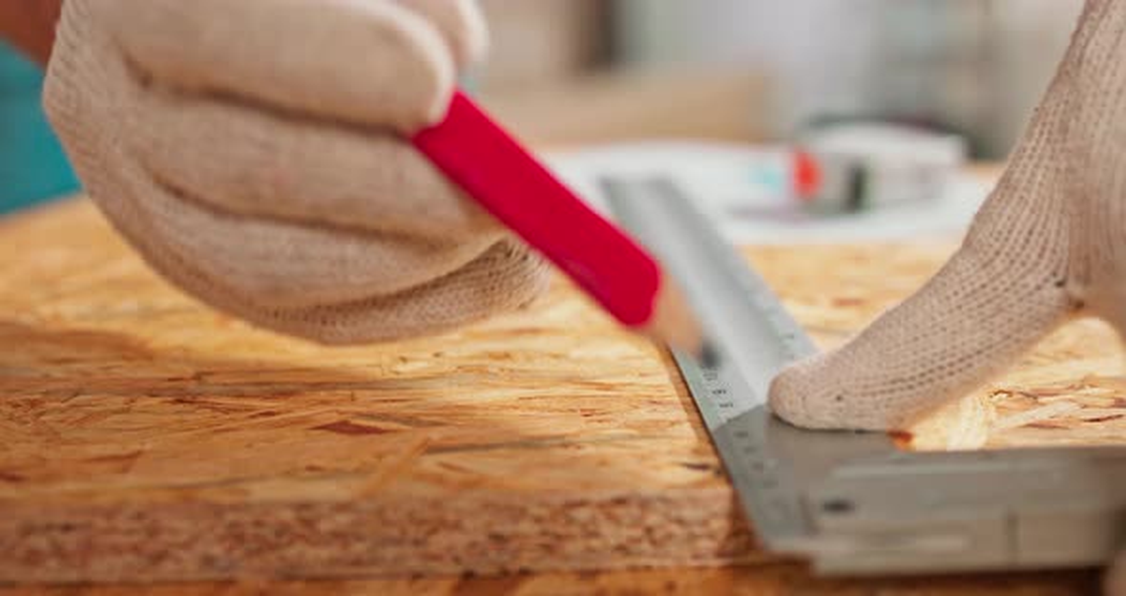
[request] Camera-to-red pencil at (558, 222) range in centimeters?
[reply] 40
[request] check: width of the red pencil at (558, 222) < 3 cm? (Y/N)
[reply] Y
